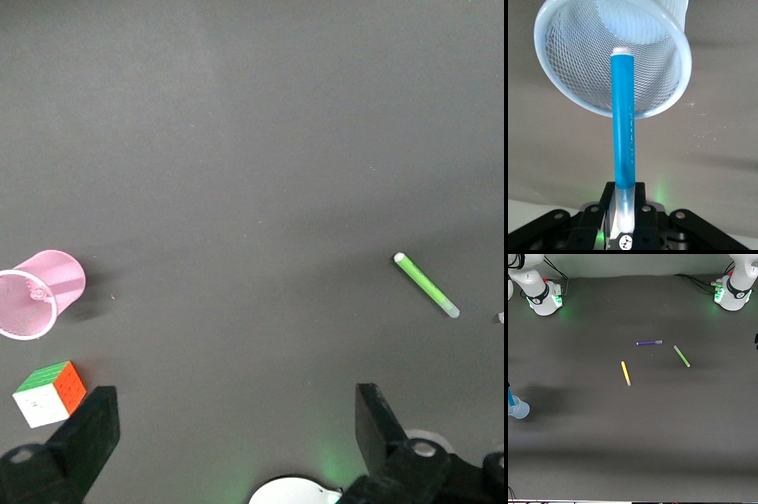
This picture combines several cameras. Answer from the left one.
How much space is there between your fingertips and the pink cup at x=60, y=276, in mm? A rough figure will do. Number only. Answer: 425
How far away from the fingertips is the pink marker at x=34, y=294, in mm? A rough figure will do. Number only. Answer: 387
